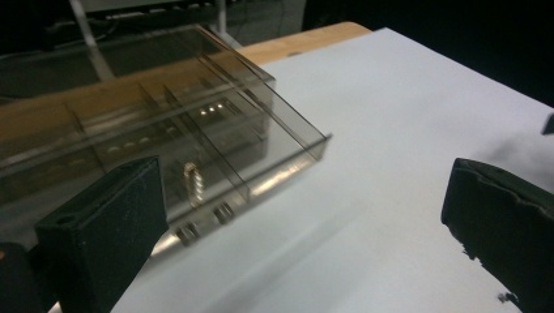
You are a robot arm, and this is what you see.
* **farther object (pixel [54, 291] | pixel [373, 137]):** pixel [373, 137]
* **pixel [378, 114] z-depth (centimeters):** 41.3
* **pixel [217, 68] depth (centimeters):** 30.4
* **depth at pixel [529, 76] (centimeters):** 73.9
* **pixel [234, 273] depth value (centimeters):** 23.7
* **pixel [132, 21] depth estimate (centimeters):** 168.2
